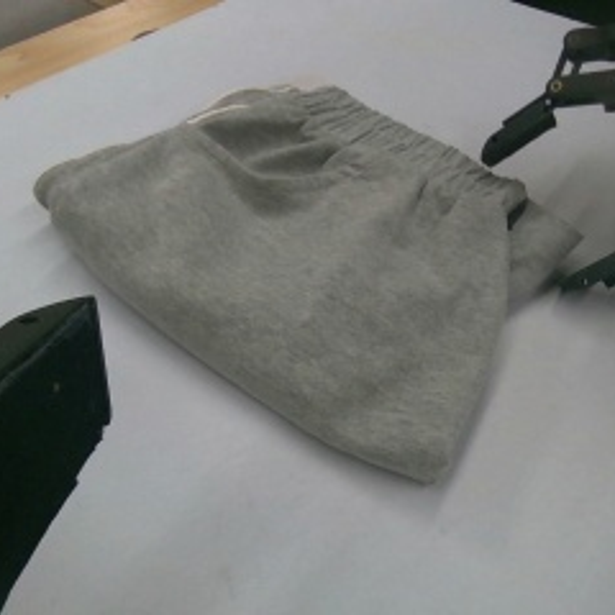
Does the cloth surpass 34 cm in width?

no

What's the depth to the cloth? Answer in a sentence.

It's about 26.7 cm away.

